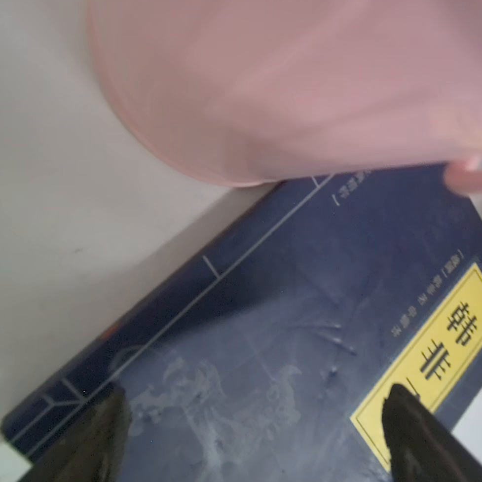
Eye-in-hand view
Relative to the yellow title label, the gripper is on the left.
Horizontally in the image, the yellow title label is, relative to the navy book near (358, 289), to the right.
